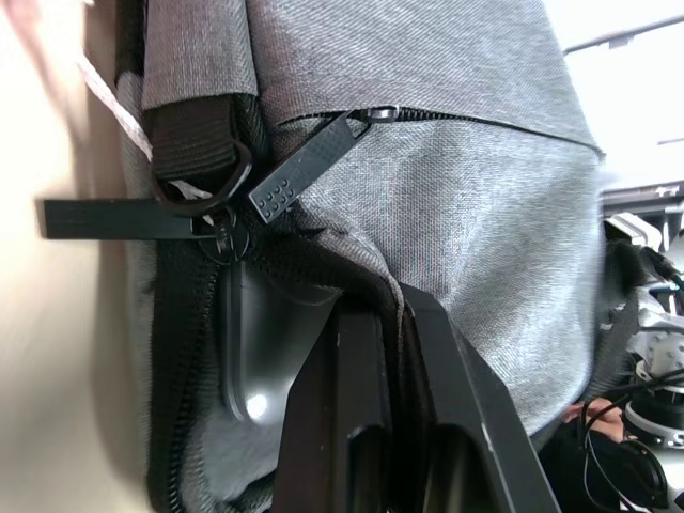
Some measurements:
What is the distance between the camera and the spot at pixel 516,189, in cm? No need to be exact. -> 13 cm.
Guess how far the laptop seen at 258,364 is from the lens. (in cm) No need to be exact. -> 10 cm.
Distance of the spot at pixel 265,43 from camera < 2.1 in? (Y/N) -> N.
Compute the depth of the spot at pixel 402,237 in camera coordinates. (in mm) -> 104 mm.
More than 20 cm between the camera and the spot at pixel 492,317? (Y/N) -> N.
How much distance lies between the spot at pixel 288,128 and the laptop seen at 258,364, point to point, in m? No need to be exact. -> 0.05 m.
